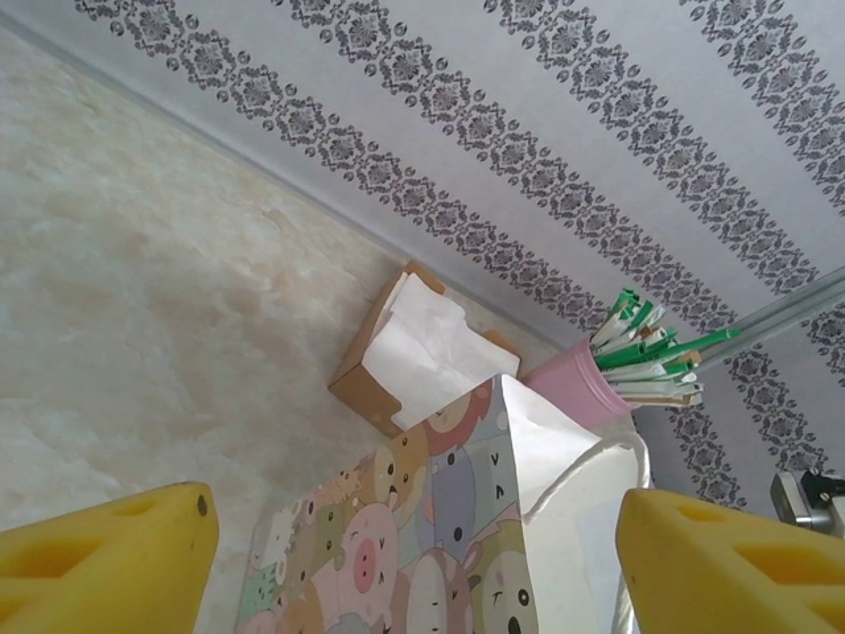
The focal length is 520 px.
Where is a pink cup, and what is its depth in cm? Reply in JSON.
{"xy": [571, 382], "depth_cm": 62.7}
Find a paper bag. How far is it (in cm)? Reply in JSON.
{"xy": [412, 544], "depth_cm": 25.1}
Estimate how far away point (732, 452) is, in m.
0.875
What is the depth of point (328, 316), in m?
0.593
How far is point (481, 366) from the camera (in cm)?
65.4
